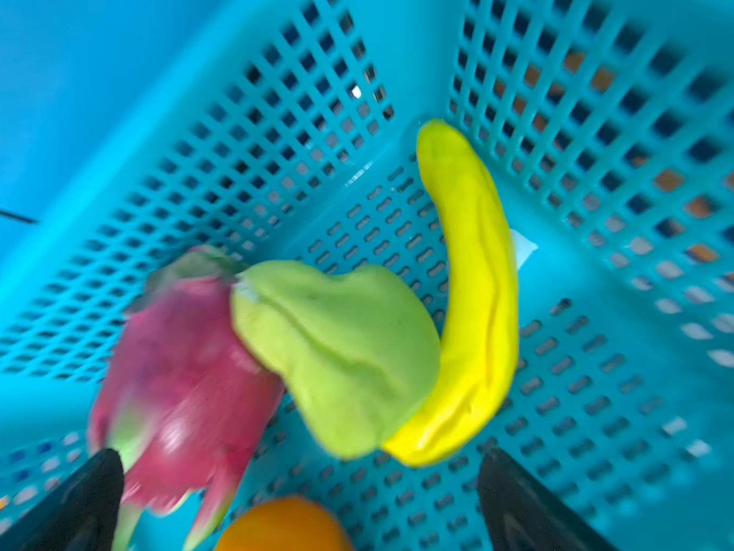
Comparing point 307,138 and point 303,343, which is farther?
point 307,138

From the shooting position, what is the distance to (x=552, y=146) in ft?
0.501

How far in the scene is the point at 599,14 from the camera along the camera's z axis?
0.363 ft

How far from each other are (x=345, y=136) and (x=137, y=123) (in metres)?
0.100

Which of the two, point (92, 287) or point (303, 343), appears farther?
point (92, 287)

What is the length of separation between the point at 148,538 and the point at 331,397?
0.177 m

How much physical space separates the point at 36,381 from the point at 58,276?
7.8 centimetres

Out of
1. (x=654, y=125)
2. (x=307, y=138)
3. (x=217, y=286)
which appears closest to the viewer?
(x=654, y=125)

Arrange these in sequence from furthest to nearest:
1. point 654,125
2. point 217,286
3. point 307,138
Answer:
point 307,138, point 217,286, point 654,125

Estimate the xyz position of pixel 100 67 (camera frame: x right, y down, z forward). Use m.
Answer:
(-0.112, -0.082, 0.131)

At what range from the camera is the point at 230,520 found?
0.201 meters

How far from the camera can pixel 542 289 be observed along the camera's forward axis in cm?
18.2

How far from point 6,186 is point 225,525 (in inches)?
7.84

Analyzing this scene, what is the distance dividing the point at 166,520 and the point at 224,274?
0.162 meters

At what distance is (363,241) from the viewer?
20.6 cm

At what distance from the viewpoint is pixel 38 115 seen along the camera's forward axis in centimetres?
12.5

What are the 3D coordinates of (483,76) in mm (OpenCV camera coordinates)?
(48, -80, 165)

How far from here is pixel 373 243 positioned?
0.670 feet

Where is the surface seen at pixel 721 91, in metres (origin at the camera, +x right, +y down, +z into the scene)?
(0.083, -0.042, 0.103)

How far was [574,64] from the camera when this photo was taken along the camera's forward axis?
13.0 cm

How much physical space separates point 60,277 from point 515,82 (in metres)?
0.209

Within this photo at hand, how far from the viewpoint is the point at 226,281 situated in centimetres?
15.1
